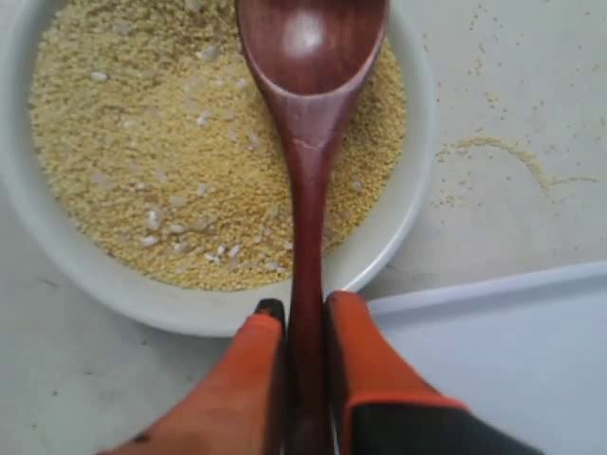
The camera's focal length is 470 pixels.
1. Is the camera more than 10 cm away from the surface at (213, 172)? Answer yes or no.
Yes.
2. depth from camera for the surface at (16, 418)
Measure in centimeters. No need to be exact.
18 cm.
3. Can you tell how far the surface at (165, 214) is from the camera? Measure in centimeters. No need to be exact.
14 cm.
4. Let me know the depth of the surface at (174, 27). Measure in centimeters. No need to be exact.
14 cm.
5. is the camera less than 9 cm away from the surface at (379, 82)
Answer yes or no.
No.
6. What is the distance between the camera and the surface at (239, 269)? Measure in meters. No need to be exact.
0.15 m.
